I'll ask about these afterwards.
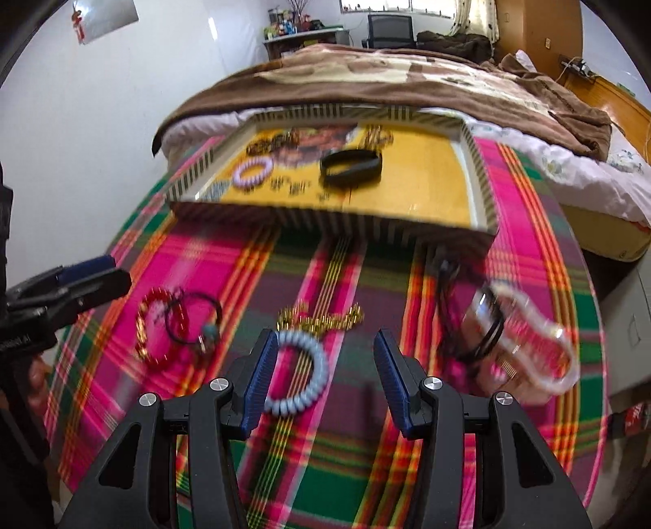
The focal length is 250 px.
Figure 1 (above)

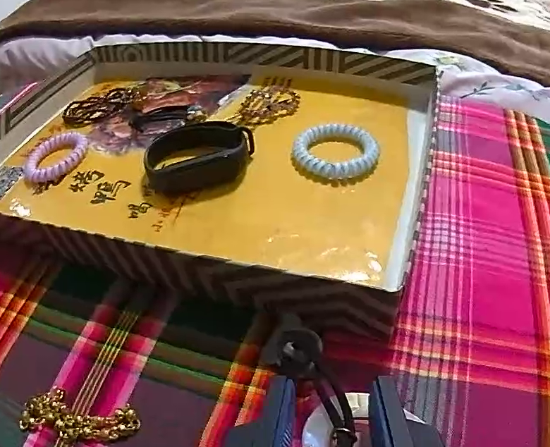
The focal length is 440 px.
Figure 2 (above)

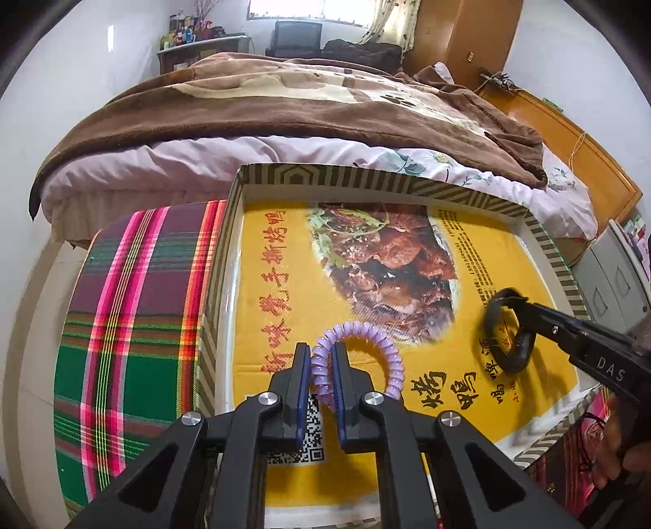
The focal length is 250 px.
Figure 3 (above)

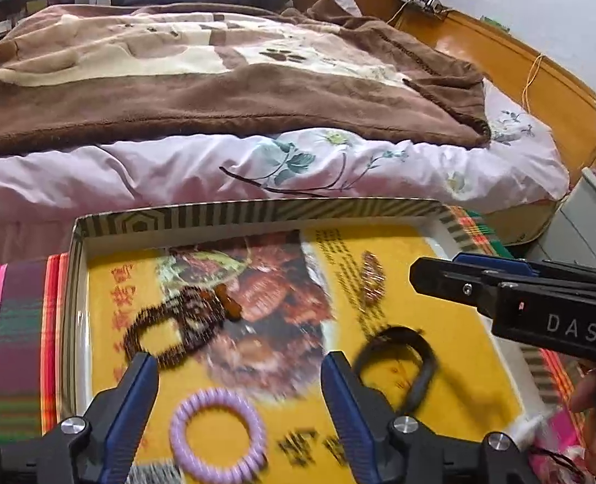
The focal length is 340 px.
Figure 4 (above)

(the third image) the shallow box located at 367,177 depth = 20cm
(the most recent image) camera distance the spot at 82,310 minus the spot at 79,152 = -19cm
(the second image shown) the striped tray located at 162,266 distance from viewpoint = 18cm
